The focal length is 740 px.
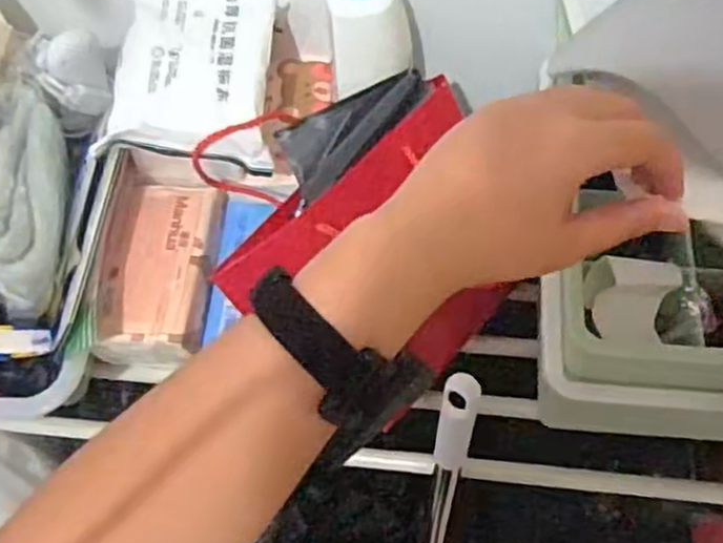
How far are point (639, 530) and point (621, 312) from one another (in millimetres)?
397

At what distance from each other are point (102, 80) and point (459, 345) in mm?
375

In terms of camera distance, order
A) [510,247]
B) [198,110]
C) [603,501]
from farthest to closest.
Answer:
[603,501], [198,110], [510,247]

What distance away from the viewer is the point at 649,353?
1.582 ft

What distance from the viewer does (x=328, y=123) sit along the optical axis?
561 millimetres

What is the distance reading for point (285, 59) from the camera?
2.292 ft

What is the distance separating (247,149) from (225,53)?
86 mm

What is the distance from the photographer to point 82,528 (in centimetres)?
28.1

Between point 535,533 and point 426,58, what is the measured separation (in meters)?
0.513

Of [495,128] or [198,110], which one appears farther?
[198,110]

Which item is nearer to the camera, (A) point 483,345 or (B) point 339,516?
(A) point 483,345

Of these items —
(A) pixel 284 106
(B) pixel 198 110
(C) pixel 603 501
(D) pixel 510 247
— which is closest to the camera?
(D) pixel 510 247

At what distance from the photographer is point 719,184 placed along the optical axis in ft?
1.227

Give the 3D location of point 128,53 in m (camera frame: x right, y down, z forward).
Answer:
(-0.182, -0.172, 0.580)

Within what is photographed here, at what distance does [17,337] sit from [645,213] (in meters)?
0.459

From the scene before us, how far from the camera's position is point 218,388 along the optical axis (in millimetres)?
302

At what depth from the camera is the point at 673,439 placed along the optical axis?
586mm

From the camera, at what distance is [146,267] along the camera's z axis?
1.899 feet

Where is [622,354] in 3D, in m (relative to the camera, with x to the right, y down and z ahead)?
(0.174, 0.055, 0.487)

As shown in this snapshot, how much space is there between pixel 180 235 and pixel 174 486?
1.074 ft

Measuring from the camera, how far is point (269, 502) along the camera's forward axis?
318 mm

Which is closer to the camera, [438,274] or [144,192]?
[438,274]

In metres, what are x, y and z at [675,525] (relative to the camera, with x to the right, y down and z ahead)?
(0.324, 0.263, 0.757)
